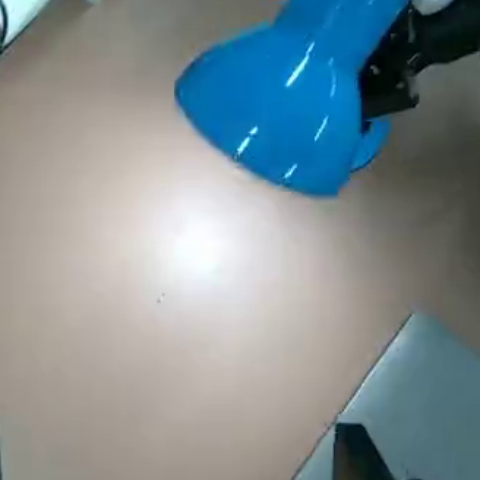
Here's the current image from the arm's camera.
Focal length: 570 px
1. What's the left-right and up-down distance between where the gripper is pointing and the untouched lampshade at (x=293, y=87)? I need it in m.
Correction is 0.052 m right and 0.113 m up.
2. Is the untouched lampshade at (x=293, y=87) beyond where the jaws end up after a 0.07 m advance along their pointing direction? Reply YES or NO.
YES
